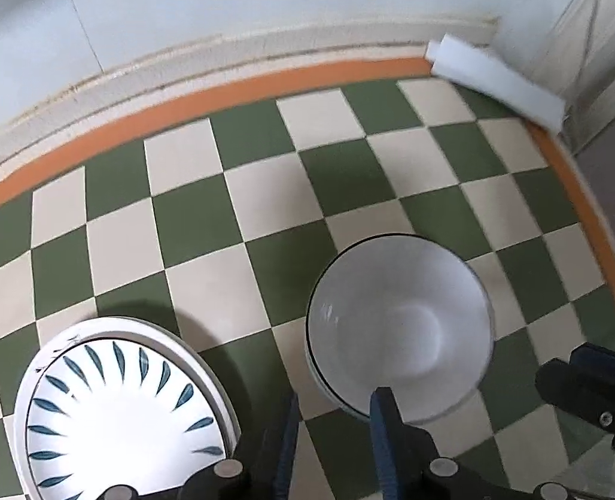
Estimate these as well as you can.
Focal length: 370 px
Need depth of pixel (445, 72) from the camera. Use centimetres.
It's about 41.4 centimetres away.
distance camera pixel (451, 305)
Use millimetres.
237 millimetres or so.
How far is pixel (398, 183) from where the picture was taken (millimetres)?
358 millimetres or so.
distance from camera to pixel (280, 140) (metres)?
Looks like 0.371 metres.
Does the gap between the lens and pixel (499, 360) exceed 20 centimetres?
Yes
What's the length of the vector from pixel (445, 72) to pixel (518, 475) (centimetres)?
46.9 centimetres or so.
